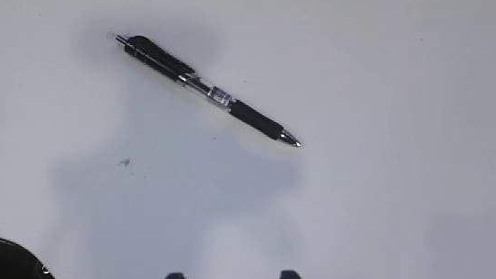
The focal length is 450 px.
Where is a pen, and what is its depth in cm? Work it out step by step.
Position in the image: (138, 47)
Edges: (121, 36), (300, 143)
Size in the image = √((300 − 121)² + (143 − 36)²) = 209 px
Real size ≈ 14.7 cm
Distance from the camera = focal length × real size ÷ size in the image = 450 × 14.7 ÷ 209 = 31.7 cm
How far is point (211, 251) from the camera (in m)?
0.311
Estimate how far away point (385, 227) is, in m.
0.320
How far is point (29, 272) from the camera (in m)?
0.336
